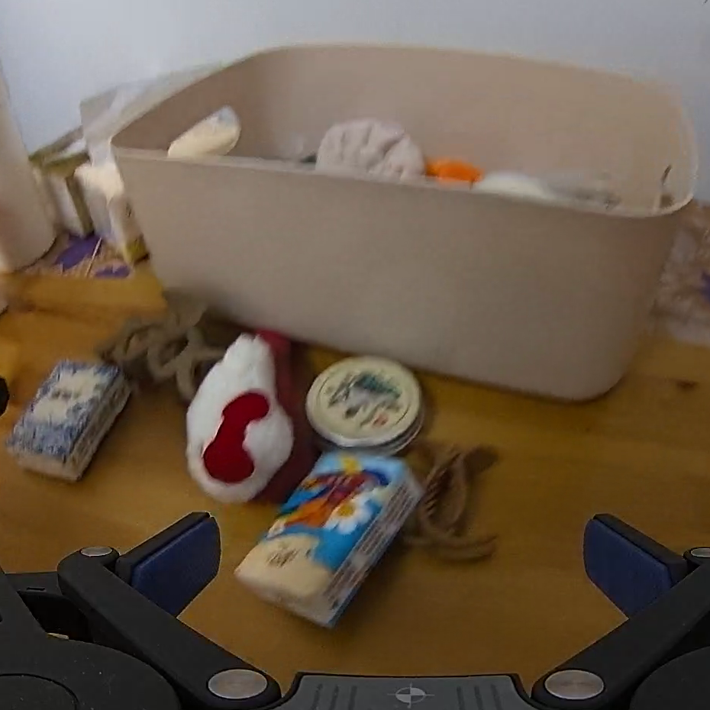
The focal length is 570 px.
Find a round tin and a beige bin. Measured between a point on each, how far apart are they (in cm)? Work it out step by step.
Round tin: pixel (366, 403), depth ≈ 24.2 cm
Beige bin: pixel (414, 277), depth ≈ 22.2 cm
Gap across the image ≈ 5.4 cm
Depth gap = 24.2 - 22.2 = 2.0 cm
Distance = sqrt(gap across the image^2 + depth gap^2) = sqrt(5.4^2 + 2.0^2) = 5.8 cm
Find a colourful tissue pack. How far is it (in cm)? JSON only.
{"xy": [330, 538], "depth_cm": 18.2}
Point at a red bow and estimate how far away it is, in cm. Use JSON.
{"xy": [242, 424], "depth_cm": 19.7}
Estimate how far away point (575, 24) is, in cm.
33.7
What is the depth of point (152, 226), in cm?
25.3
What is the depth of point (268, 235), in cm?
23.0
